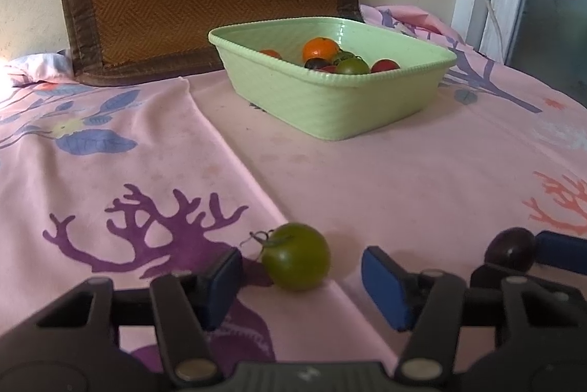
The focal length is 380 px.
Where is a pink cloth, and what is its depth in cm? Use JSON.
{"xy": [50, 185], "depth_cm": 18.7}
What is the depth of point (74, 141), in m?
0.232
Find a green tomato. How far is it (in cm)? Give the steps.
Position in the image: (295, 254)
Edge pixels: (279, 227), (315, 286)
Size in pixels = √((315 - 279)² + (286 - 227)²) = 69 px
Real size ≈ 2.7 cm
Distance from the camera = focal length × real size / size in pixels = 380 × 2.7 / 69 = 14.9 cm
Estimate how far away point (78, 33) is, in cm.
35.4
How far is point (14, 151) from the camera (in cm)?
21.2
